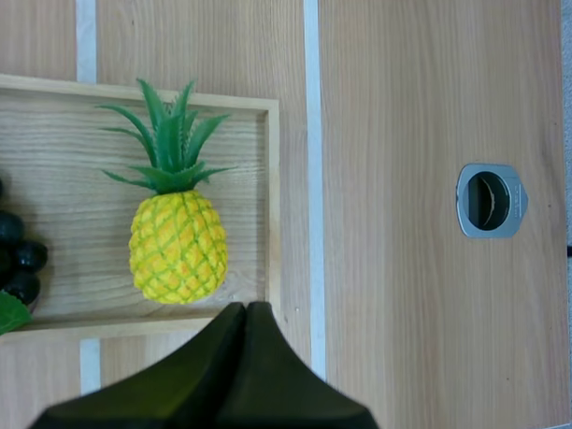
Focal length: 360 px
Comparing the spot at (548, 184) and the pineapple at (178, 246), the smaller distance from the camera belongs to the pineapple at (178, 246).
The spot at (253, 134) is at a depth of 27.1 cm.
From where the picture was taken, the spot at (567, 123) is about 36.2 cm away.
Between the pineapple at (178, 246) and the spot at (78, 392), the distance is 14.0 cm.
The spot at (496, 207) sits 34.1 cm from the camera.
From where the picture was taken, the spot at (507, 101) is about 34.6 cm away.
